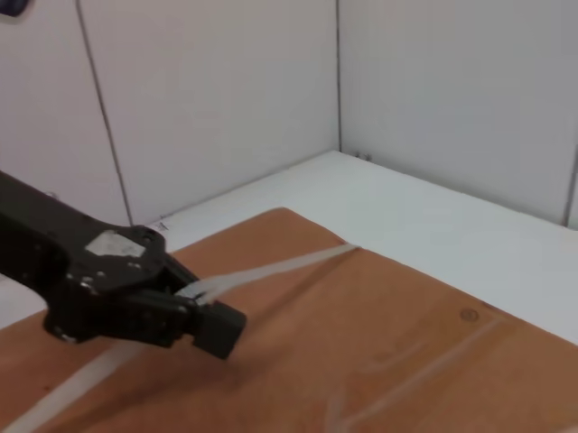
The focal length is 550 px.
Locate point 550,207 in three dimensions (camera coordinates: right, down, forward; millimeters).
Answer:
(313, -12, 676)

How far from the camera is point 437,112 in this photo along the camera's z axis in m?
0.768

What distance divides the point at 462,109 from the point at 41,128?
1.728 feet

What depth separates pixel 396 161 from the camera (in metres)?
0.869

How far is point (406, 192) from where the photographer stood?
78.7 cm

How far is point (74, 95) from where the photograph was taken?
0.652 m

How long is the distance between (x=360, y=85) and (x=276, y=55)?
14.9 cm

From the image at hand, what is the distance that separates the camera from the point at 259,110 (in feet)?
2.723

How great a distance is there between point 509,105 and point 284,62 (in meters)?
0.334

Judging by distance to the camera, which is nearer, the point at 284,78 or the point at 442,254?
the point at 442,254

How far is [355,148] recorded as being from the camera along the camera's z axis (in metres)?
0.943

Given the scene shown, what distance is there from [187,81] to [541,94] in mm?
441

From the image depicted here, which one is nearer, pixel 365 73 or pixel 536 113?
pixel 536 113

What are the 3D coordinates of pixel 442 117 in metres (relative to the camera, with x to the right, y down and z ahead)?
(0.206, -0.139, 0.764)

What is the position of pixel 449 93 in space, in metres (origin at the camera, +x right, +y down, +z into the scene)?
(0.207, -0.168, 0.740)

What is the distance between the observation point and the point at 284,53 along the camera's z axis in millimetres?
823

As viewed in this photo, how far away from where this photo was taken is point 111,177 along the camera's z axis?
0.715 meters

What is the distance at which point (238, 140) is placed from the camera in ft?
2.708

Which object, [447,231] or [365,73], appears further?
[365,73]

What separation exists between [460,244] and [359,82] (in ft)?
1.148

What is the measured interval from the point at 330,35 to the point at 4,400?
675 millimetres
